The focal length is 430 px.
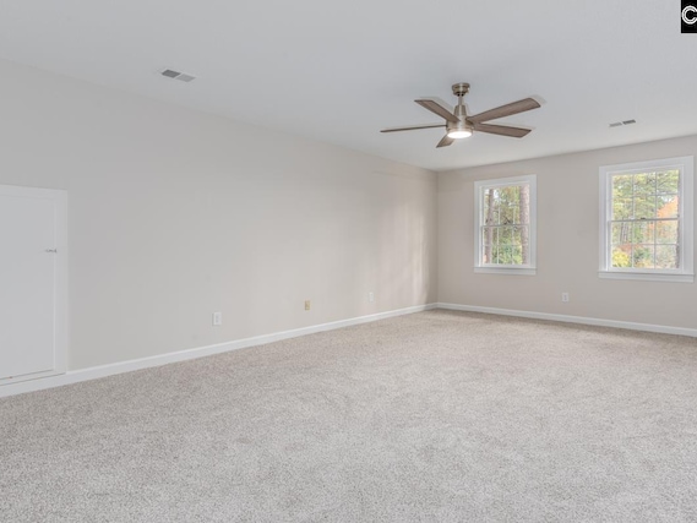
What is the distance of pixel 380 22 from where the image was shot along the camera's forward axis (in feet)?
8.47

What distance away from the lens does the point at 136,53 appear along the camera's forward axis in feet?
9.85

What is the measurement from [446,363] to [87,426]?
9.07 feet

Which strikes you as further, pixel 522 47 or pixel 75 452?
pixel 522 47

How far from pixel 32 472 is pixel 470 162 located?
619 cm

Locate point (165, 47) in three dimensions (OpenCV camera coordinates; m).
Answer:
(-1.23, -1.44, 2.91)

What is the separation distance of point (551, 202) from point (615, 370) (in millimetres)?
3145

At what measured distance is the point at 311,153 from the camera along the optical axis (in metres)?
5.27

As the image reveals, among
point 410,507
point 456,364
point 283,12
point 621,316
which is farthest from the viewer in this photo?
point 621,316

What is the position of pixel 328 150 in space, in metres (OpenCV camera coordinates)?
(-0.25, -1.43, 5.50)

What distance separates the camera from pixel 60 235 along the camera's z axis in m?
3.34

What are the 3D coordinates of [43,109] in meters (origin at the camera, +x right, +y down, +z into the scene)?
(-2.30, -1.15, 3.27)

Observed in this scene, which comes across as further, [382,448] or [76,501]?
[382,448]

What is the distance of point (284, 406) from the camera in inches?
112

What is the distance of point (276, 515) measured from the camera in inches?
66.3

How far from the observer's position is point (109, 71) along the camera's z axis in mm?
3299

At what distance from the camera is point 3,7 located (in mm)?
2452

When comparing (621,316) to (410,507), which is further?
(621,316)

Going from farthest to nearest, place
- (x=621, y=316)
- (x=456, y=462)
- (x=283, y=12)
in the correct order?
1. (x=621, y=316)
2. (x=283, y=12)
3. (x=456, y=462)

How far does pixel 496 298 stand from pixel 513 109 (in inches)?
164

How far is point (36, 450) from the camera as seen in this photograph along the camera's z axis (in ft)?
7.34

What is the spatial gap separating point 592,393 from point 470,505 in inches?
71.2

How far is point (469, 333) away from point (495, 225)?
7.67 ft
